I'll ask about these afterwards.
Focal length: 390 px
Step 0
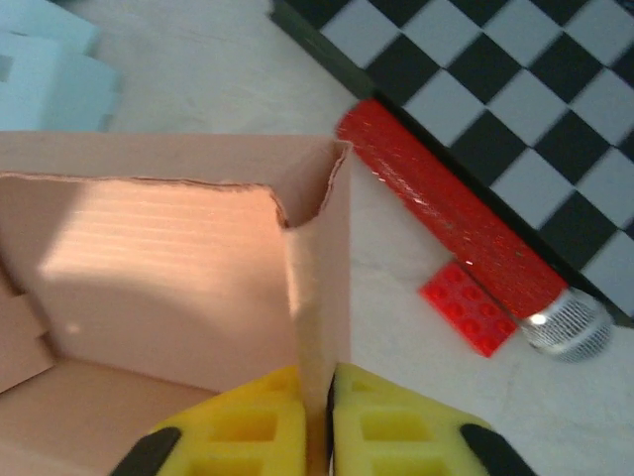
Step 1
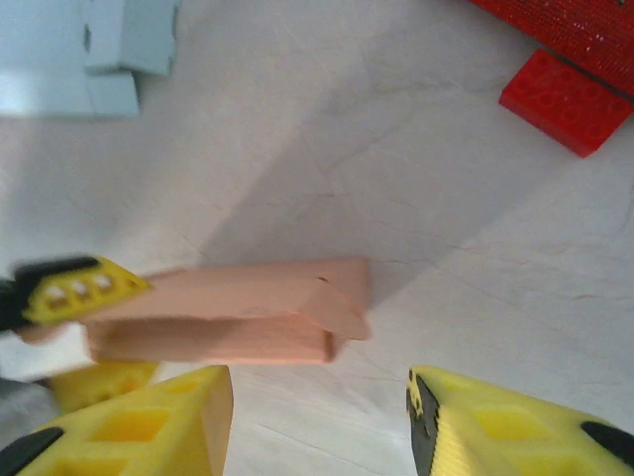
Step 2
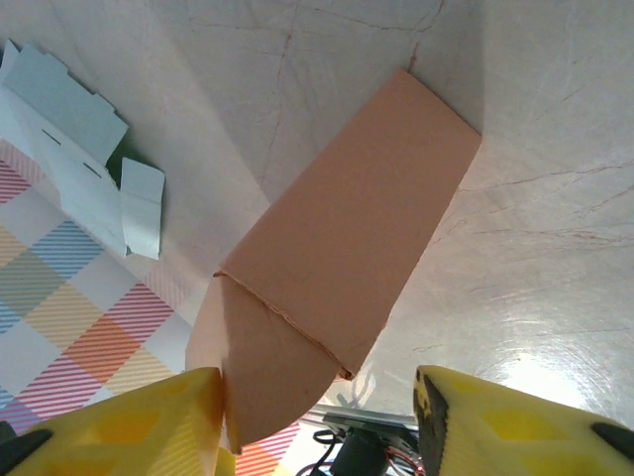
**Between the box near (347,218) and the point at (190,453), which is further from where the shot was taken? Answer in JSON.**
{"result": "box near (347,218)"}

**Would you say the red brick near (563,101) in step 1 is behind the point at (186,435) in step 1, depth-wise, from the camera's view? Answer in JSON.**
{"result": true}

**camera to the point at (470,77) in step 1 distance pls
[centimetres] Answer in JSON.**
{"result_cm": 26.0}

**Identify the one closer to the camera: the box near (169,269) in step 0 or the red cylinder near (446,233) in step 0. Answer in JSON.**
{"result": "box"}

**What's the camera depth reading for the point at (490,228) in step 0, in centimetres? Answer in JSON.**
{"result_cm": 25.5}

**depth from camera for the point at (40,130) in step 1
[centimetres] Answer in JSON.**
{"result_cm": 38.7}

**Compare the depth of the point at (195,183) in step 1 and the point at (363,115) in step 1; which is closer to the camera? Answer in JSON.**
{"result": "point at (363,115) in step 1"}

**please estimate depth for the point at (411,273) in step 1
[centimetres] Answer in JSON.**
{"result_cm": 27.0}

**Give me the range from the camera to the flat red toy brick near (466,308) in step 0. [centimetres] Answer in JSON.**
{"result_cm": 26.8}

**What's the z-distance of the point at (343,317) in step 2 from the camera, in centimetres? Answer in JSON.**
{"result_cm": 9.8}

